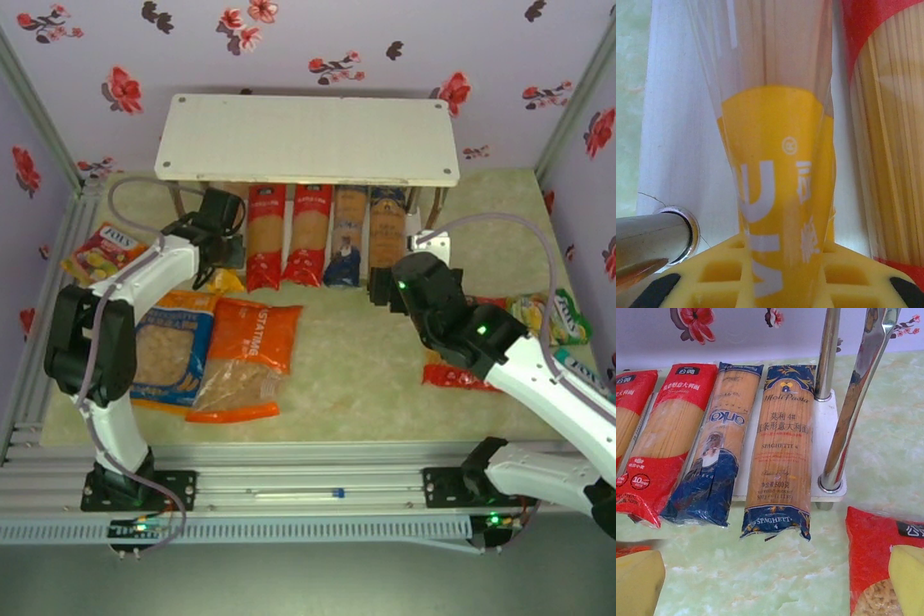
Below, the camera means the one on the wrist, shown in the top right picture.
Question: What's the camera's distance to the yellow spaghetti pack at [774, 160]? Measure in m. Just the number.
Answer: 0.053

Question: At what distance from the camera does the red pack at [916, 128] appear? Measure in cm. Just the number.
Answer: 9.9

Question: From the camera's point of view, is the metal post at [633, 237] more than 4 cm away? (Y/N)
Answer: Y

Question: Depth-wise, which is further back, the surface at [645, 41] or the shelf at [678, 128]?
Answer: surface at [645, 41]

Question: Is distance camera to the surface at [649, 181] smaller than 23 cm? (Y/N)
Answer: Y

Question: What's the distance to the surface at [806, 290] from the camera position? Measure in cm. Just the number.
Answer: 5.1

